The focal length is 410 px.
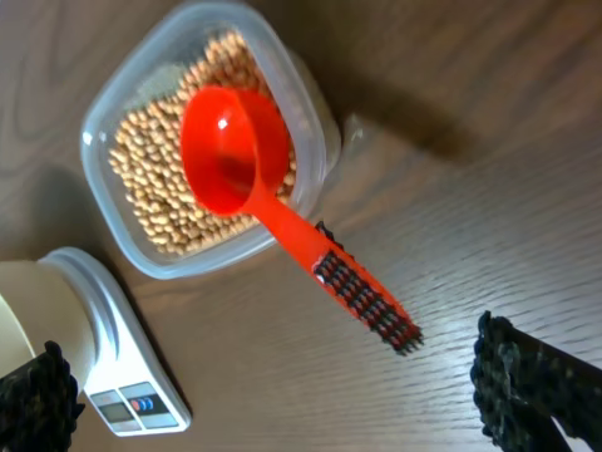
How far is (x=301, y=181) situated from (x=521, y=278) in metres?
0.12

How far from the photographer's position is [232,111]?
20.9 cm

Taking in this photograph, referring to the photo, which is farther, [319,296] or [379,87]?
[319,296]

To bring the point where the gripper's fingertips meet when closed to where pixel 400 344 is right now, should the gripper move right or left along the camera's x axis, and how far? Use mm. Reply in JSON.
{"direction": "right", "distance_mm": 49}

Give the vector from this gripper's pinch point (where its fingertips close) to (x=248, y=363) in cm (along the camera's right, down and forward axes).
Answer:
(-3.3, 7.8, 23.8)

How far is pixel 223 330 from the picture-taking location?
33.7cm

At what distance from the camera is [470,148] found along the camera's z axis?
0.693 feet

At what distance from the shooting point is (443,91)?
0.21 meters

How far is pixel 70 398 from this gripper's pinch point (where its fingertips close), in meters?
0.05

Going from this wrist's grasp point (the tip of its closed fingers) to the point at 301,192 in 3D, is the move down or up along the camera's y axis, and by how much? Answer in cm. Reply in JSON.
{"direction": "up", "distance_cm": 4.9}

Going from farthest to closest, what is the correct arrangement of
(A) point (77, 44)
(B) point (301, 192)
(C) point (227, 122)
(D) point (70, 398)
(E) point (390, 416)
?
(A) point (77, 44), (E) point (390, 416), (C) point (227, 122), (B) point (301, 192), (D) point (70, 398)

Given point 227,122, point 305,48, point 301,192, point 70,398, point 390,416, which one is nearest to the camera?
point 70,398

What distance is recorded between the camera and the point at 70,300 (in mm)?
353

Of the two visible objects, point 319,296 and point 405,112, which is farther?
point 319,296

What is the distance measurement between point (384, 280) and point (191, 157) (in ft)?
0.45

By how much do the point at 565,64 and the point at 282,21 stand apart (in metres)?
0.14

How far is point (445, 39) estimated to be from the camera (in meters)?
0.20

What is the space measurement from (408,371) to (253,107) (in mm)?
186

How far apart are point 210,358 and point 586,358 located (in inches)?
10.54

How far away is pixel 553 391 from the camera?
72 millimetres

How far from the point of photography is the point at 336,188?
0.827 ft

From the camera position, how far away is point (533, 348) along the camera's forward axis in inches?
3.10

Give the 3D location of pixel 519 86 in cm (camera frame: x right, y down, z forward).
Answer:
(9.9, -6.4, 19.4)

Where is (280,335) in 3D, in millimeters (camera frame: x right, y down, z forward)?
(-16, 82, 307)

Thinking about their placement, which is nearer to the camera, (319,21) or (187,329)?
(319,21)

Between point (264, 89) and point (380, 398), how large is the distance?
0.693 ft

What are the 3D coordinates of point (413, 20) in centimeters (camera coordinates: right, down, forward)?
(5.5, -10.2, 20.6)
